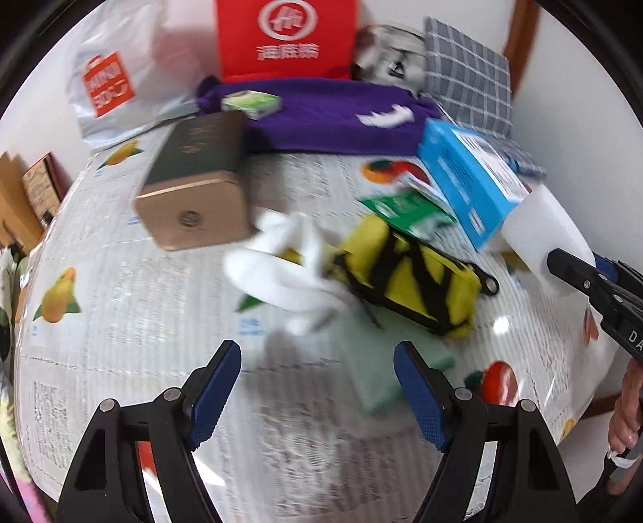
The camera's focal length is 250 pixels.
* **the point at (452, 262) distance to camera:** 166 millimeters.
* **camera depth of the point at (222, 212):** 158 millimeters.
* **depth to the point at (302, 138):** 233 millimeters.
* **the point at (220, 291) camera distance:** 166 millimeters.
